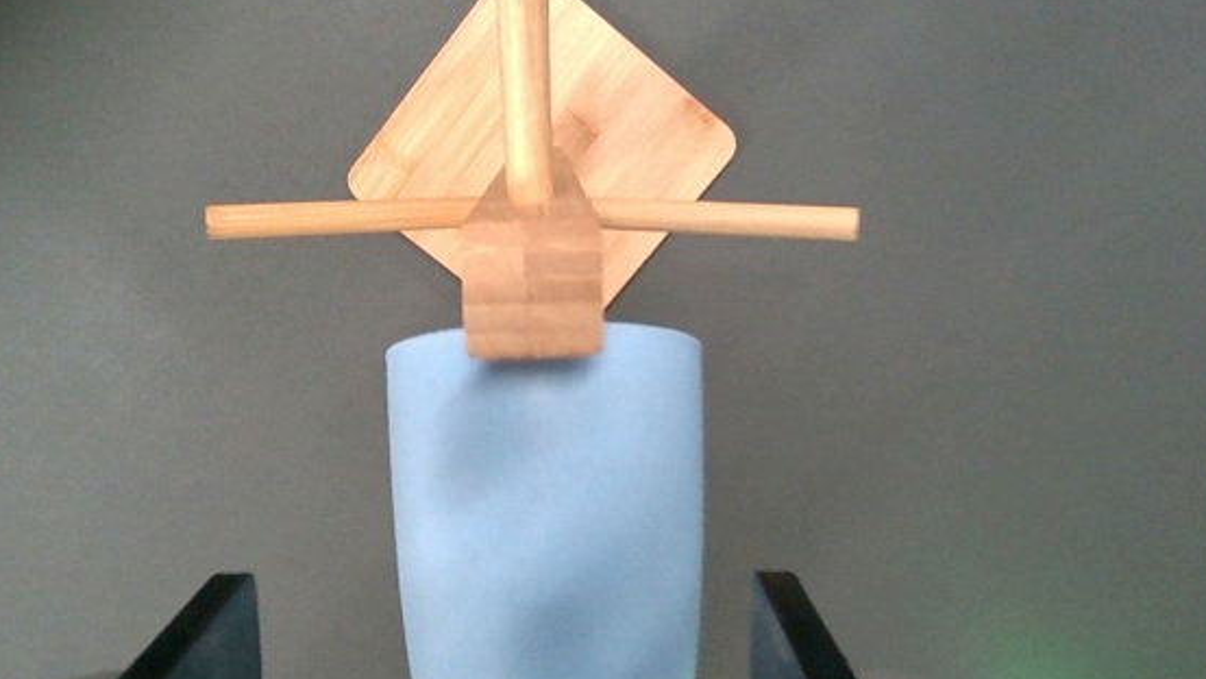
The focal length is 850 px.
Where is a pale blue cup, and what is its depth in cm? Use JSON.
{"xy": [545, 475], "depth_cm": 17.0}
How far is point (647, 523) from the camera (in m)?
0.175
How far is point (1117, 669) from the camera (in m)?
0.547
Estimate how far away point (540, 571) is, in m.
0.170
